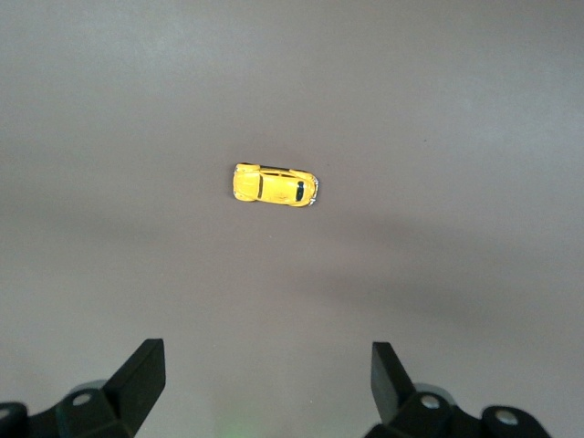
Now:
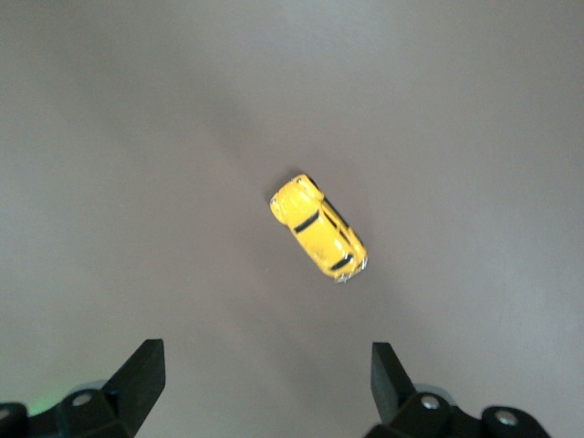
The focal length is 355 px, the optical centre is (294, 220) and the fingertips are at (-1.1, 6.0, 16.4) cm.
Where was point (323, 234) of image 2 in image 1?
[274, 184]
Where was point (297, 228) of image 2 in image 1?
[259, 195]
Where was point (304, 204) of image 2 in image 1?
[251, 179]
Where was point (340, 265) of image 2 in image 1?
[300, 193]
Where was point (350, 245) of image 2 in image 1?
[296, 177]
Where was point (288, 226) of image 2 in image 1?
[254, 199]
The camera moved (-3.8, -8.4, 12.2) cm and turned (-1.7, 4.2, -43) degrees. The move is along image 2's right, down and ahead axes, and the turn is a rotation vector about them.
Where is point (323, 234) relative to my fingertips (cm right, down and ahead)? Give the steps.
In image 1: (274, 184)
Lens distortion: small
Without the rotation = (274, 184) rotated by (1.7, -4.2, 43) degrees = (284, 161)
Parallax in y = 161 − 234 = -73 px
Pixels from centre = 161 − 220 = -59 px
Depth = (focal length × move down − pixels from centre × move ahead) ÷ parallax = (355 × (-8.4) − (-59) × 12.2) ÷ (-73) = (-2982 − (-719.8)) ÷ (-73) = -2262.2 ÷ (-73) = 31.0 cm
Right of the camera = (x − centre x) × depth ÷ focal length = (323 − 294) × 31.0 ÷ 355 = 2.5 cm
Down from the camera = (y − centre y) × depth ÷ focal length = (234 − 220) × 31.0 ÷ 355 = 1.2 cm
From the fingertips = (right, down, depth) − fingertips = (2.5, 1.2, 31.0) − (-1.1, 6.0, 16.4) = (3.6, -4.8, 14.6) cm
Would closing now pinch that exact spot? no
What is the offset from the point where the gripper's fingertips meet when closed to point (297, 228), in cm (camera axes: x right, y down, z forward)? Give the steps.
In image 1: (259, 195)
Lens distortion: small
Without the rotation = (259, 195) rotated by (1.7, -4.2, 43) degrees = (265, 158)
Parallax in y = 158 − 228 = -70 px
Pixels from centre = 158 − 220 = -62 px
Depth = (focal length × move down − pixels from centre × move ahead) ÷ parallax = (355 × (-8.4) − (-62) × 12.2) ÷ (-70) = (-2982 − (-756.4)) ÷ (-70) = -2225.6 ÷ (-70) = 31.8 cm
Right of the camera = (x − centre x) × depth ÷ focal length = (297 − 294) × 31.8 ÷ 355 = 0.3 cm
Down from the camera = (y − centre y) × depth ÷ focal length = (228 − 220) × 31.8 ÷ 355 = 0.7 cm
From the fingertips = (right, down, depth) − fingertips = (0.3, 0.7, 31.8) − (-1.1, 6.0, 16.4) = (1.4, -5.3, 15.4) cm
Would closing now pinch that exact spot? no
